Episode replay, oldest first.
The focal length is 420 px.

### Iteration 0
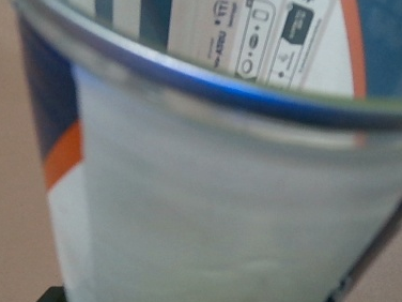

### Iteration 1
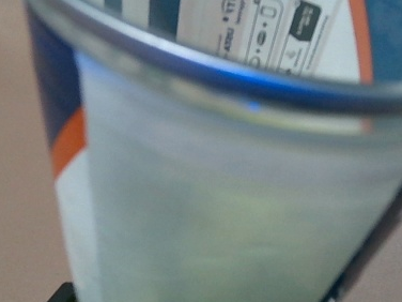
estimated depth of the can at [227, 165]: 71 millimeters
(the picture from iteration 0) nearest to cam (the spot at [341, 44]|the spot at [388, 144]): The spot at [388, 144]
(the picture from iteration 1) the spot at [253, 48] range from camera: 163 millimeters
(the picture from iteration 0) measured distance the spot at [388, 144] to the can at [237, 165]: 29 millimeters
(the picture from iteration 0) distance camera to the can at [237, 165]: 70 millimeters
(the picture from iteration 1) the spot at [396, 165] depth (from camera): 76 millimeters
